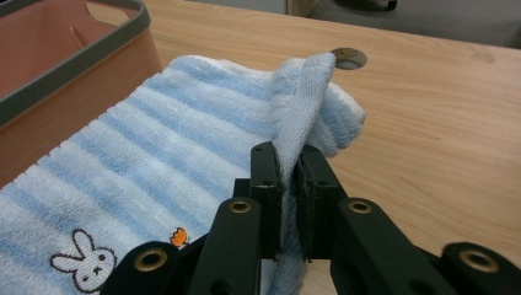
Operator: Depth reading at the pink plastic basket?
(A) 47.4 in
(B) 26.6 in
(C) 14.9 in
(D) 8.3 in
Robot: D
